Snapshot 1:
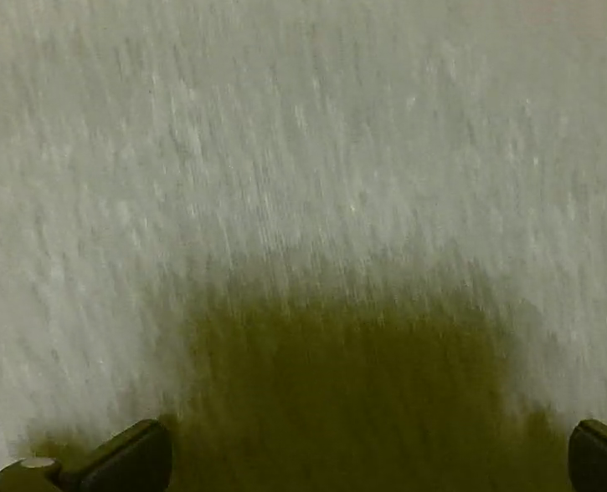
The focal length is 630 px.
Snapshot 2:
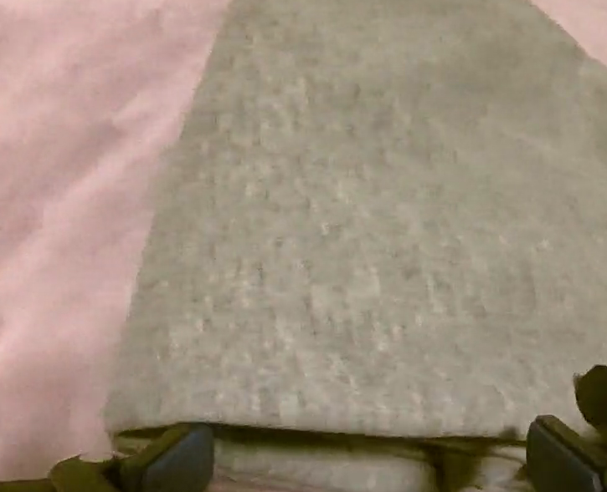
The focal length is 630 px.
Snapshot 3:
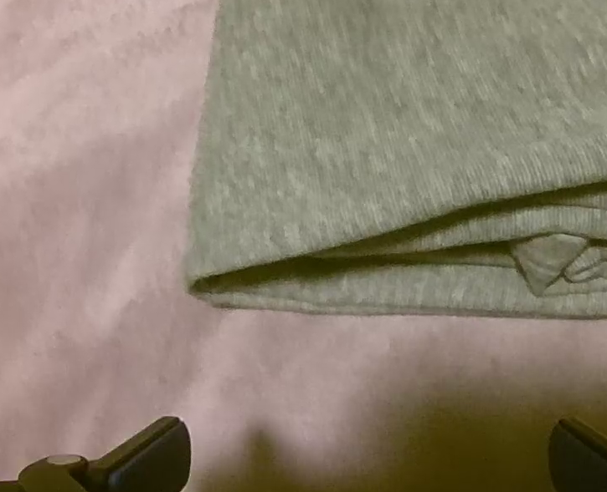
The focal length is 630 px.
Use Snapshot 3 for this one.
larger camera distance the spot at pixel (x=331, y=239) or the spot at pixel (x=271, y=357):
The spot at pixel (x=271, y=357)
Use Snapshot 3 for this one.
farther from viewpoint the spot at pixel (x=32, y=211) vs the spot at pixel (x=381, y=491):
The spot at pixel (x=32, y=211)
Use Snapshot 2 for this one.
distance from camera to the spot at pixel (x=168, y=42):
25.8 centimeters
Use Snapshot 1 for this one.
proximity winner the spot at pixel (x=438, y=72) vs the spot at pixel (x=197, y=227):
The spot at pixel (x=197, y=227)
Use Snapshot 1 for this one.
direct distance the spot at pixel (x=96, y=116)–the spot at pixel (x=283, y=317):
8.8 centimeters
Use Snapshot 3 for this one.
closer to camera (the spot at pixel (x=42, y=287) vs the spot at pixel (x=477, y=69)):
The spot at pixel (x=477, y=69)
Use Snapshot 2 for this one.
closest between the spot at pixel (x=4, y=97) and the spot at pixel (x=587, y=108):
The spot at pixel (x=4, y=97)
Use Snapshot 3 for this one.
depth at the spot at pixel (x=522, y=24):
20.0 centimeters
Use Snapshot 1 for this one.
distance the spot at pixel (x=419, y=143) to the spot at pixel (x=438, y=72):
3.2 centimeters
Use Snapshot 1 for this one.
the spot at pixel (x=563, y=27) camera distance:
22.9 centimeters
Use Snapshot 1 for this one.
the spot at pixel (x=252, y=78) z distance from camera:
20.1 centimeters
